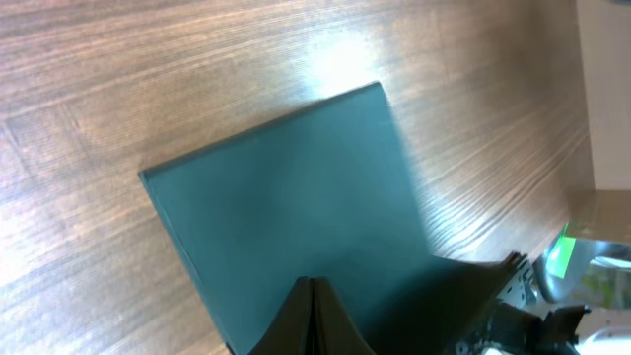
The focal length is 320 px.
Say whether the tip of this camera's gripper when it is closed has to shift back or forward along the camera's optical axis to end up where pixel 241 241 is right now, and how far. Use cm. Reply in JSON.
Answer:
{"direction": "forward", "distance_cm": 12.4}

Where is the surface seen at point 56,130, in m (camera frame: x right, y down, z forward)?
(-0.186, -0.034, 0.227)

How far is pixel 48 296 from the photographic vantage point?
229 millimetres

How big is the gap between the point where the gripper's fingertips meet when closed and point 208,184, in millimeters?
133

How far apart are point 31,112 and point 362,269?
274 millimetres

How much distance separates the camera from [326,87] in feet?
1.138

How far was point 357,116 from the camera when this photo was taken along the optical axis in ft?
0.877

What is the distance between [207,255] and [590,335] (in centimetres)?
44.0

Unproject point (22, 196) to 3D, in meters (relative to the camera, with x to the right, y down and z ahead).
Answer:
(-0.203, 0.013, 0.219)

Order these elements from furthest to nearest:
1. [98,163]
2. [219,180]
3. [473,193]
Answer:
[473,193] → [98,163] → [219,180]

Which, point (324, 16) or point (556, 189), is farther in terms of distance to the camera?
point (556, 189)

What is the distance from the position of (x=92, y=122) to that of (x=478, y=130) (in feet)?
1.643

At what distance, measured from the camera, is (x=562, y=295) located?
704mm

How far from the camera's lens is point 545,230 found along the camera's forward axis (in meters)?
0.645

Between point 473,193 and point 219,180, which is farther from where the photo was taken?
point 473,193

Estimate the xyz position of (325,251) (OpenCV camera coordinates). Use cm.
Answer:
(0.8, 5.9, 25.6)

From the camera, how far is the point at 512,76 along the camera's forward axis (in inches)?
21.52

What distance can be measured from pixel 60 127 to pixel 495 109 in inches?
22.41

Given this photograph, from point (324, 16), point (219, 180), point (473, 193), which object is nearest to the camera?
point (219, 180)

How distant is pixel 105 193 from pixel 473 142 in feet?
1.586

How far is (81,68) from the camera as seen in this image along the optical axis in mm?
233

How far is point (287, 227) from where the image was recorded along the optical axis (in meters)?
0.238

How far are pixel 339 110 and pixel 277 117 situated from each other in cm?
8.4

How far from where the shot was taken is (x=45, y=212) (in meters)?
0.226

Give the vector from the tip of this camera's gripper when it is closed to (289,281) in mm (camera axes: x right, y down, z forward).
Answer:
(-19, 44, 145)

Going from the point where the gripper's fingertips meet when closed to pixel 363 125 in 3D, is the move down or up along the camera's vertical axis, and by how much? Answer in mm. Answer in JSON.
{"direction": "up", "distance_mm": 78}

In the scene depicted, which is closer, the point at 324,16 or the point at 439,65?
the point at 324,16
